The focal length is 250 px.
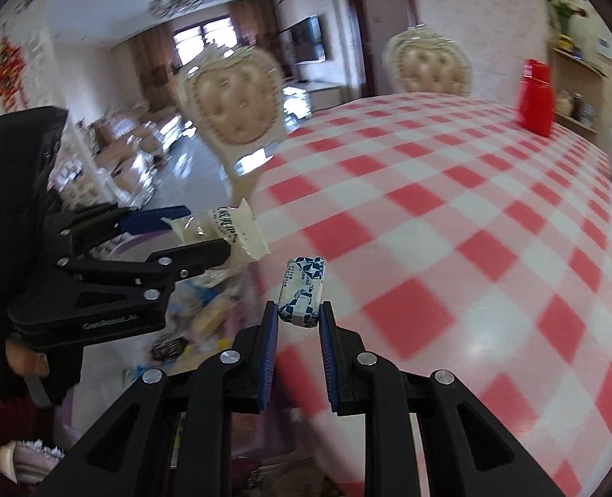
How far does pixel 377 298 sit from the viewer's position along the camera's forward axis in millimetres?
195

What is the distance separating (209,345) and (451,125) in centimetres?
66.0

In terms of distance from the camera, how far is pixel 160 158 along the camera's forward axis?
112.32 inches

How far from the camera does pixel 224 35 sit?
11.314 feet

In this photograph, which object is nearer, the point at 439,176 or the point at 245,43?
the point at 439,176

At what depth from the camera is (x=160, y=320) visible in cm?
9.9

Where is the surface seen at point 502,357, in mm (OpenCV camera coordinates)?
(148, 81, 134)

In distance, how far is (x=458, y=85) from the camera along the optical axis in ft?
3.382

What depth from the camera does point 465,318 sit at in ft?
0.545

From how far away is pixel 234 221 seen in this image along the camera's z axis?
0.169 meters

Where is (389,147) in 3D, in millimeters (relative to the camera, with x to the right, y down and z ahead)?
(146, -175, 401)

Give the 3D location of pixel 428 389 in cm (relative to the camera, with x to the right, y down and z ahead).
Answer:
(3.8, 4.3, 6.3)

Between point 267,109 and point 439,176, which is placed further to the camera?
point 267,109

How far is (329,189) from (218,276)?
206 mm

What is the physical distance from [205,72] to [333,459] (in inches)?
46.95

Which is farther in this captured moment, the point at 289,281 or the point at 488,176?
the point at 488,176

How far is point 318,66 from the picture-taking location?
9.858 feet

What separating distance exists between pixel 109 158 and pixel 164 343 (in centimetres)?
259.7

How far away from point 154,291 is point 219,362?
0.051 m

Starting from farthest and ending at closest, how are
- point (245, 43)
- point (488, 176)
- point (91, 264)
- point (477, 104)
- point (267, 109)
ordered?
point (245, 43) → point (267, 109) → point (477, 104) → point (488, 176) → point (91, 264)

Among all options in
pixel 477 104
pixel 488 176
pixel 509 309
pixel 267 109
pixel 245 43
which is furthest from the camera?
pixel 245 43

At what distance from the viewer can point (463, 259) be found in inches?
8.18

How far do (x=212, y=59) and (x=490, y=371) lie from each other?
126.1 cm
